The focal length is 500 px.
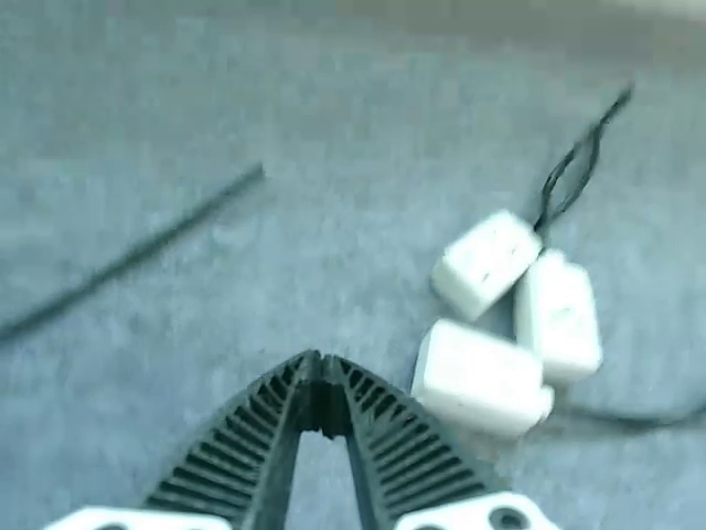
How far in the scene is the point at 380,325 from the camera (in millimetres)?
244

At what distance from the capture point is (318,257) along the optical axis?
0.26m

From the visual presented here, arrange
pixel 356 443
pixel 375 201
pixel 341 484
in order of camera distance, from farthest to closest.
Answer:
pixel 375 201
pixel 341 484
pixel 356 443

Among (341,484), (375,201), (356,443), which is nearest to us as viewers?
(356,443)

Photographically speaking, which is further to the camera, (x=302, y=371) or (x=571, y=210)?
(x=571, y=210)

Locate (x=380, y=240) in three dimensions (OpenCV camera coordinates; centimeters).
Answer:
(0.8, -1.4, 26.8)

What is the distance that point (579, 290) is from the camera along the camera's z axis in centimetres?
25.0

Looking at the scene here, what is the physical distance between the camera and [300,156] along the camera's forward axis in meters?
0.29

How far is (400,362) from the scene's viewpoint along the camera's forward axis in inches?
9.32

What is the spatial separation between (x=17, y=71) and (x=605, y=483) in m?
0.37

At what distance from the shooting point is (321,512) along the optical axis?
0.21m

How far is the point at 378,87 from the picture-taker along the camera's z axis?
0.33 metres

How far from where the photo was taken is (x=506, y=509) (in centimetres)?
7.9

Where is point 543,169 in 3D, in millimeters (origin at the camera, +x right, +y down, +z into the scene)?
(114, -63, 322)

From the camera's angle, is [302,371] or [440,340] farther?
[440,340]

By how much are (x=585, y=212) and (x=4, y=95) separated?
0.34 metres

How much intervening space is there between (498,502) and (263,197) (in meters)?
0.22

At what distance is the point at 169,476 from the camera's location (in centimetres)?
8.3

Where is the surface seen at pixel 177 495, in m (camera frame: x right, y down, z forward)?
(-0.031, 0.037, 0.081)

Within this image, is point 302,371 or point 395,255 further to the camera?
point 395,255

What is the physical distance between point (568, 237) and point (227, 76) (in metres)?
0.23

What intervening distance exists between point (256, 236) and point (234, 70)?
124mm
